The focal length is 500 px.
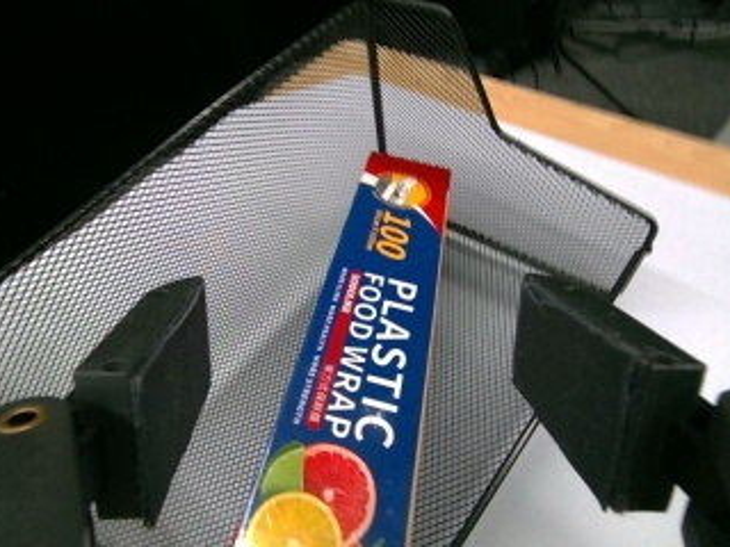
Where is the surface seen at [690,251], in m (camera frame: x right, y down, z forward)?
(0.212, -0.014, 0.345)

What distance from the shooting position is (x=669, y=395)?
70 millimetres

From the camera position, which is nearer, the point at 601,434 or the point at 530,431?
the point at 601,434

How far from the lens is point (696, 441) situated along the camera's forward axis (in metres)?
0.067

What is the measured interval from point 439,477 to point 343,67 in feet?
0.741

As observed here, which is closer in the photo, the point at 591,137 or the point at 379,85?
the point at 379,85

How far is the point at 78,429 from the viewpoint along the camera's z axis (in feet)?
0.210

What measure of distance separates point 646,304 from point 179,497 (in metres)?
0.304

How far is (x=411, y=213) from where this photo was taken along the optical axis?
273 mm

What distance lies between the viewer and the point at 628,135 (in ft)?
1.442

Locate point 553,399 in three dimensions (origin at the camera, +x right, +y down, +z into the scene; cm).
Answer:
(3.3, 2.2, 9.1)

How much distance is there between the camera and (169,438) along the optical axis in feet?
0.248

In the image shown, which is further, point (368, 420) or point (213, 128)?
point (213, 128)

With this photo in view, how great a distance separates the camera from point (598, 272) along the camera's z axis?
30.2 centimetres

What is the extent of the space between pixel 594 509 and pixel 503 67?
1568mm

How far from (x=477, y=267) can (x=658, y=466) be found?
275 mm

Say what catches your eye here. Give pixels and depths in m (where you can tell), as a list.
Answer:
- mesh holder (181, 217)
- box (386, 331): 0.213 m

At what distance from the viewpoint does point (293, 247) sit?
0.344 metres
